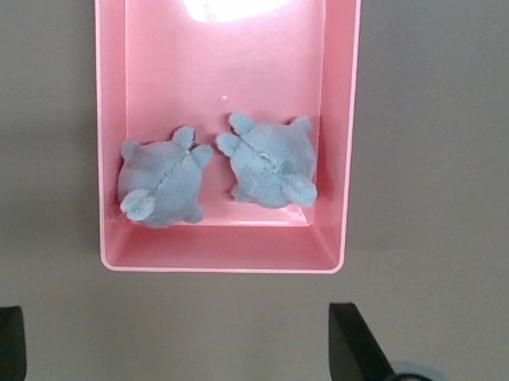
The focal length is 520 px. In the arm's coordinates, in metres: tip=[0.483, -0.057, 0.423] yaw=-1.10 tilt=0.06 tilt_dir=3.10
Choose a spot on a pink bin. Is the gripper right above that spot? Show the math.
Pink bin: at (229, 104)
Where the gripper would land: (208, 115)
Error right in the image ~ 0.024 m
Error up in the image ~ 0.012 m
Image right, in the arm's axes = (cos(yaw), sin(yaw)) = (cos(-1.10), sin(-1.10)) = (0.454, -0.891)
Image up, in the arm's axes = (-sin(yaw), cos(yaw)) = (0.891, 0.454)
Move = error right * image right + error up * image up = 0.024 * (0.454, -0.891) + 0.012 * (0.891, 0.454) = (0.022, -0.016) m
New position = tip + move = (0.483, -0.057) + (0.022, -0.016) = (0.505, -0.073) m
Distance to move = sqrt(0.022**2 + (-0.016)**2) = 0.027 m
Lined up (within 0.02 m)? 0.027 >= 0.02, so no
